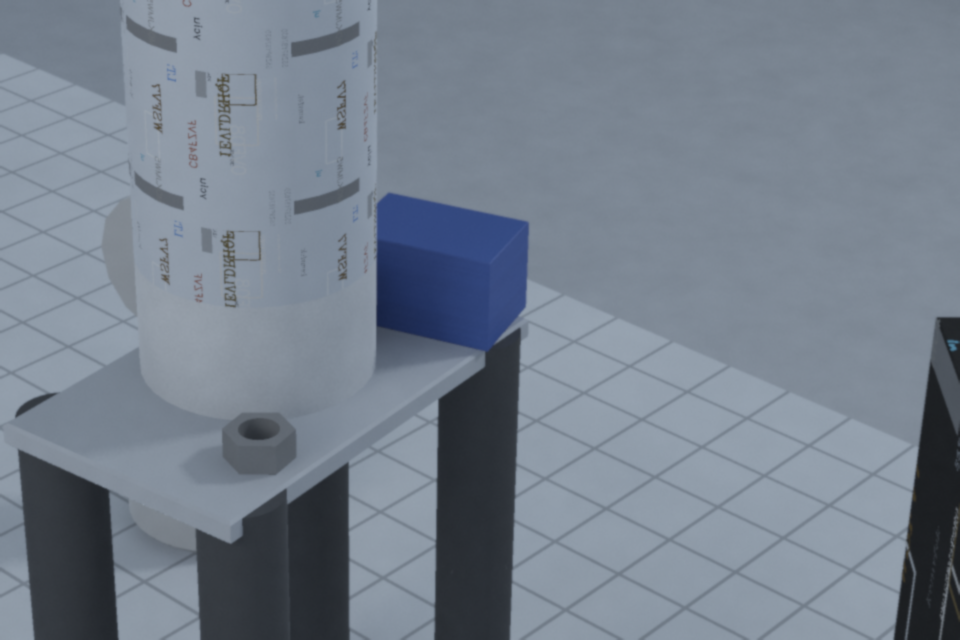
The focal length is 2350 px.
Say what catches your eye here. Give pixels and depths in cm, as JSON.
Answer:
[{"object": "nut", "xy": [259, 443], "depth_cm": 69.5}]

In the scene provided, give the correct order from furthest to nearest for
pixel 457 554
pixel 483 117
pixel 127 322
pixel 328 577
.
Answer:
pixel 483 117 → pixel 127 322 → pixel 328 577 → pixel 457 554

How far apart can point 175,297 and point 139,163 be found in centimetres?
4.2

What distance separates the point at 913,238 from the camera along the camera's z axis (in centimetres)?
294.9

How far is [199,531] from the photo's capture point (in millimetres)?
691

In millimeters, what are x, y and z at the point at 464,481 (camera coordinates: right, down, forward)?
(-5, 55, 795)

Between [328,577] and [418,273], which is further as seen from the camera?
[328,577]

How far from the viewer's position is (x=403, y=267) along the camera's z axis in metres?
0.77

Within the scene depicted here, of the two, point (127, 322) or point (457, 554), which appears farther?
point (127, 322)

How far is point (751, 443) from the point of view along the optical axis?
3.494ft

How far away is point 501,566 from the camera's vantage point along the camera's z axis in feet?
2.68

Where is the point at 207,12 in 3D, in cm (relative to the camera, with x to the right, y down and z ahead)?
(-7.7, -8.7, 66.1)

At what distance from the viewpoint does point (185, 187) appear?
0.69 m

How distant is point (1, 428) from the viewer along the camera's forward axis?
106.2cm

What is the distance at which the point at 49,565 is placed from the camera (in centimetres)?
74.0

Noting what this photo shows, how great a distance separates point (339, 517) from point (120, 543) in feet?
0.53

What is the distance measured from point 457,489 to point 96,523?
12.8cm

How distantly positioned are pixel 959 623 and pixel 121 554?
37.2cm
